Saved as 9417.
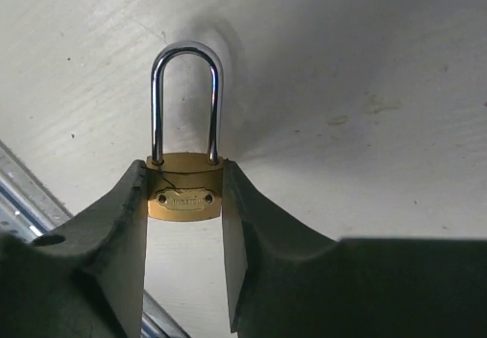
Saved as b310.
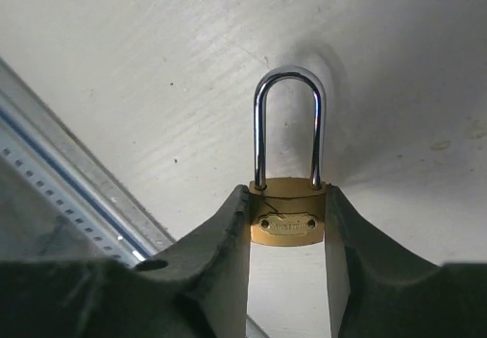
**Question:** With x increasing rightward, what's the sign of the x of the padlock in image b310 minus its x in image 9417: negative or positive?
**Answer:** positive

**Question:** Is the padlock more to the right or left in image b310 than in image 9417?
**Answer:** right

